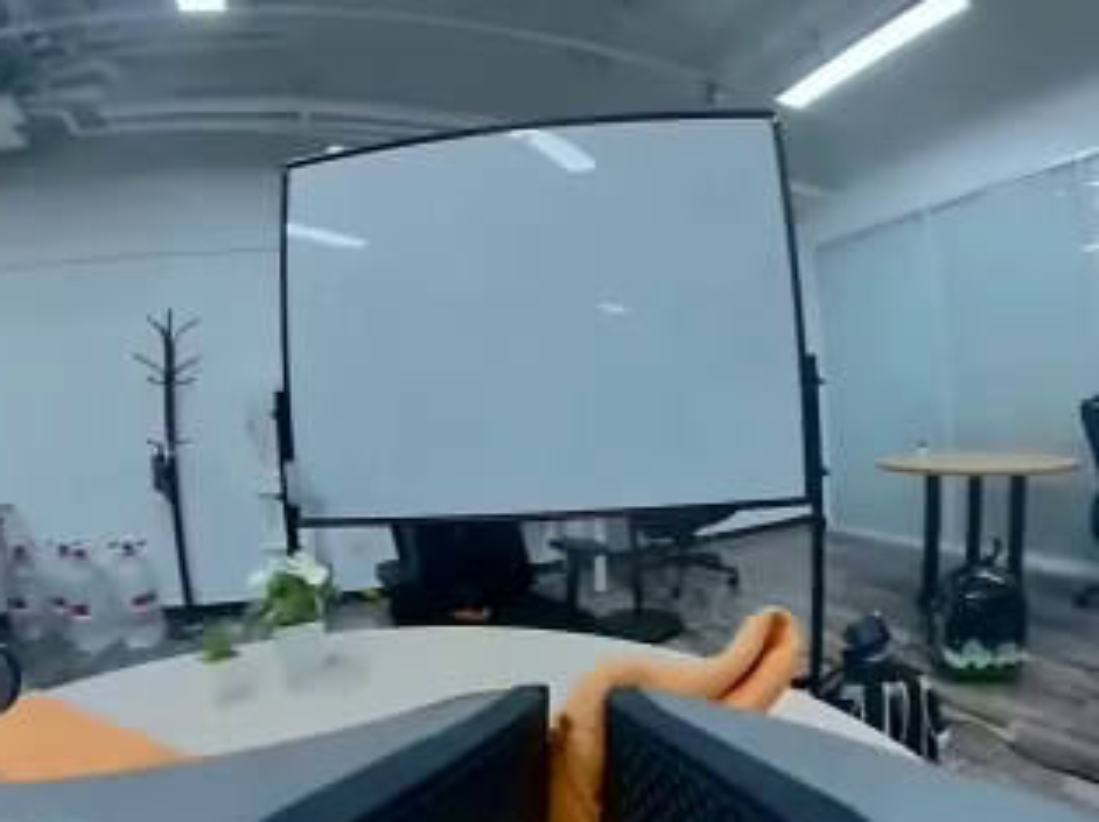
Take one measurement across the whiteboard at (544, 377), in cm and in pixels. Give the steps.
Real span ≈ 86.7 cm
Opposite edges: (530, 127), (552, 515)
Span in the image = √((552 - 530)² + (515 - 127)²) = 389 px
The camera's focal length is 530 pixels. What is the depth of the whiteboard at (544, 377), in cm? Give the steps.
Depth = focal length × real span / span in the image = 530 × 86.7 / 389 = 118.1 cm
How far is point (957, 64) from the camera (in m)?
2.668
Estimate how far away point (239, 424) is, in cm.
259.1
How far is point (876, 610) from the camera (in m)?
2.381
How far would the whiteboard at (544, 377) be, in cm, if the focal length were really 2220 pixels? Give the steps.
Depth = focal length × real span / span in the image = 2220 × 86.7 / 389 = 494.8 cm
